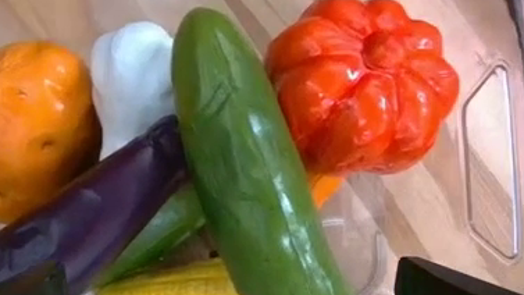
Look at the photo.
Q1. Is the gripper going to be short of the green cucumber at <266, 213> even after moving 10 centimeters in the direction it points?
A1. No

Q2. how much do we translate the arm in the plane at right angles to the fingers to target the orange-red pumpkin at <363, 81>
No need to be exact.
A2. 5 centimeters to the right, 4 centimeters up

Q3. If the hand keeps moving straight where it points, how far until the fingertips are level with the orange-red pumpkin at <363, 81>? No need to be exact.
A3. About 8 centimeters

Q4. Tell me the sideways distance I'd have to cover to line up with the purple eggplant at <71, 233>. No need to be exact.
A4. 6 centimeters to the left

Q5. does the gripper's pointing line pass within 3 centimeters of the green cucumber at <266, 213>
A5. Yes

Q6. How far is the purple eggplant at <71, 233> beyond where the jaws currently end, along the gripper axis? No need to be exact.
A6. About 7 centimeters

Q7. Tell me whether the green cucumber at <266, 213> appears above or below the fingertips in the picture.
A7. Above

